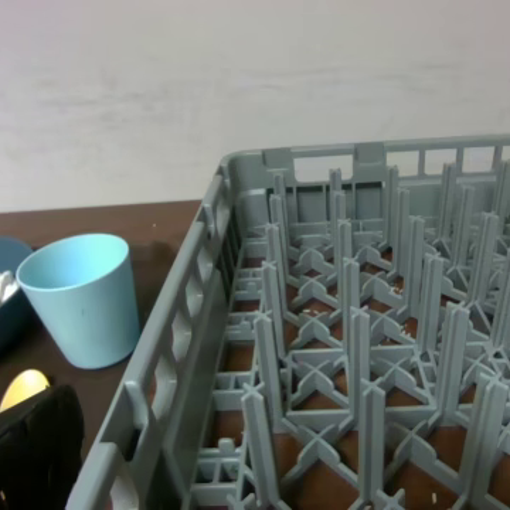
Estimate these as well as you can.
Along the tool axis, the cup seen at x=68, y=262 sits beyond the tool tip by 24.6 cm.
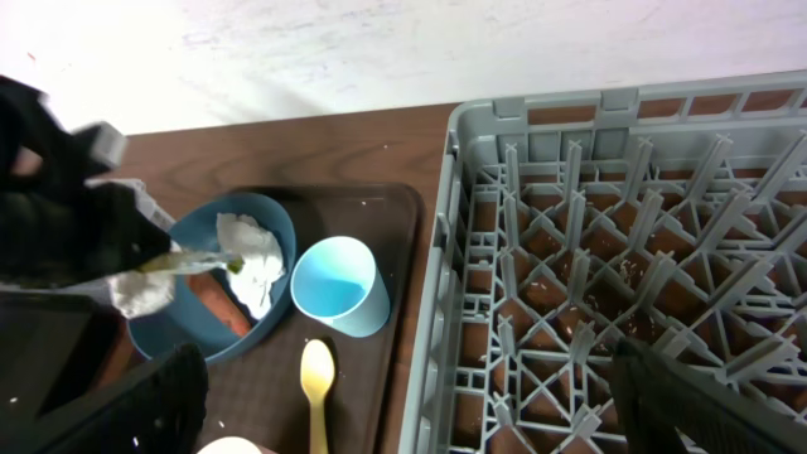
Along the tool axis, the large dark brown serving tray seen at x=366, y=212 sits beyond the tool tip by 37.4 cm.
